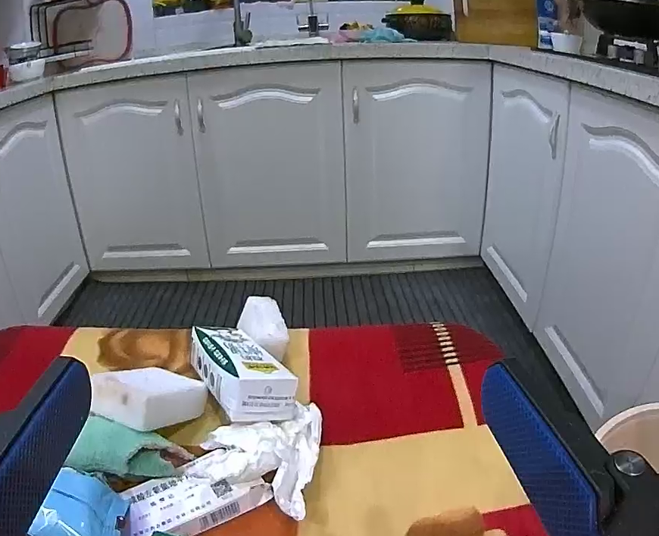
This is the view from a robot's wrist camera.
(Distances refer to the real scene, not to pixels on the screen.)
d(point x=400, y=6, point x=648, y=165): 51.2 inches
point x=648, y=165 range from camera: 25.7 inches
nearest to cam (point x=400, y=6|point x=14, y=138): Point x=14, y=138
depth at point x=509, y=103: 47.0 inches
